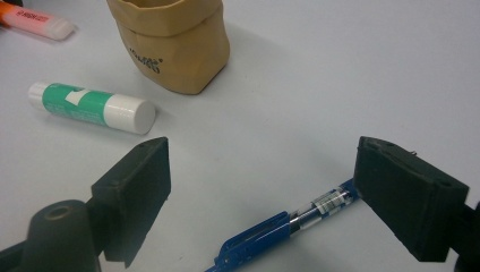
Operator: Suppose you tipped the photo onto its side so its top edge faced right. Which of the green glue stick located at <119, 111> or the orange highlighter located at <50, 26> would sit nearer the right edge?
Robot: The orange highlighter.
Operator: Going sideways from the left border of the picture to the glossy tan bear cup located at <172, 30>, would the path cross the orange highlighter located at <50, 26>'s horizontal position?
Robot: Yes.
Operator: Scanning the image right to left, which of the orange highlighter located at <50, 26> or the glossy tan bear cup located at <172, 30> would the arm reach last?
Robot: The orange highlighter.
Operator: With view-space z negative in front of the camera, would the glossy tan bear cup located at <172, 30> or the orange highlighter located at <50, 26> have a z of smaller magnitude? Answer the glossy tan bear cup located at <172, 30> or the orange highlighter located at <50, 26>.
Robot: The glossy tan bear cup.
